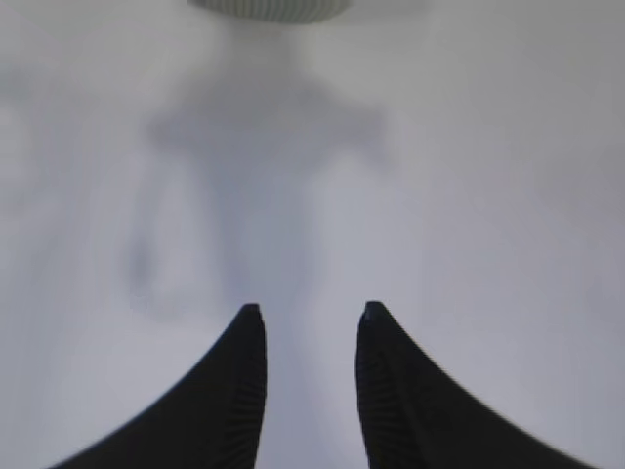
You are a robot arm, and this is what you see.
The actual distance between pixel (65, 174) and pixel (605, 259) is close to 42 cm.
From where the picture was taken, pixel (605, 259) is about 40 cm away.
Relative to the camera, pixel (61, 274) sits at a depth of 33 cm.
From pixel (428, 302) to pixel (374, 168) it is 11 cm.
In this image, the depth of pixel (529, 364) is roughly 38 cm.
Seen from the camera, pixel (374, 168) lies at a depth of 37 cm.
